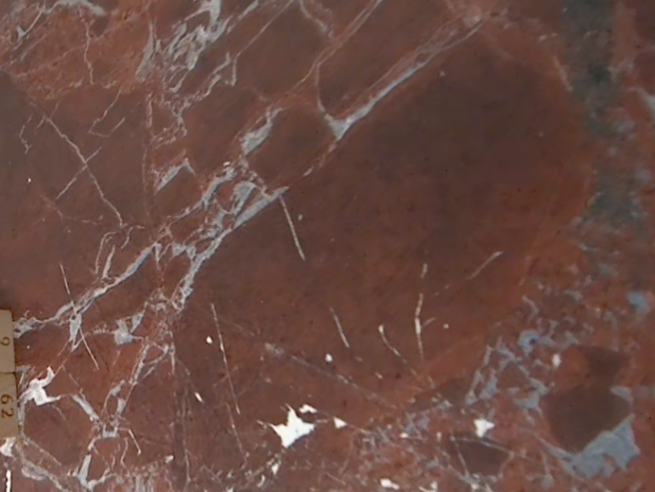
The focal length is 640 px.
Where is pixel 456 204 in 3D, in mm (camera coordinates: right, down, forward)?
(33, -12, 210)

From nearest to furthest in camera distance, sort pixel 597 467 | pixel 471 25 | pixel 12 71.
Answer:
pixel 597 467 → pixel 471 25 → pixel 12 71

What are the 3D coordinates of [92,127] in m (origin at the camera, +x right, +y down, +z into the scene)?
(-0.095, -0.046, 0.251)

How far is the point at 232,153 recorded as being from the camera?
0.759 feet

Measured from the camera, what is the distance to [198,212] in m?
0.233

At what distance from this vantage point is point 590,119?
20.4 centimetres

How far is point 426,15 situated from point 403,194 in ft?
0.173

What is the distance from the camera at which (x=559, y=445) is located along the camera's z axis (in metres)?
0.197

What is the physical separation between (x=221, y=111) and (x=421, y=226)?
7.7 cm

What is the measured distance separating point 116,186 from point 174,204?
0.092 ft

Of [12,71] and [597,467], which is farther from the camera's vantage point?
[12,71]

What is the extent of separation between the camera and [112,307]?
23.8 cm

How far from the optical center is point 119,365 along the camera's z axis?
0.768 ft

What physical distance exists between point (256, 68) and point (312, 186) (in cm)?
4.6

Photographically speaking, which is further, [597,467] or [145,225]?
[145,225]

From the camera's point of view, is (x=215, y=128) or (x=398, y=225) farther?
(x=215, y=128)

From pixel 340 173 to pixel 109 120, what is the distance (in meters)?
0.097

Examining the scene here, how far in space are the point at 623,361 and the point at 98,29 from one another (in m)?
0.204

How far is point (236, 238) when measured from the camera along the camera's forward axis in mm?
227

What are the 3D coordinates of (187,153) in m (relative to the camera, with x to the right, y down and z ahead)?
(-0.051, -0.032, 0.237)

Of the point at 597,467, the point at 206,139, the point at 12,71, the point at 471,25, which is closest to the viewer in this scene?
the point at 597,467

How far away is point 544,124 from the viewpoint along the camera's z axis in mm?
207

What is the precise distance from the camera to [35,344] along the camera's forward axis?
0.809 ft
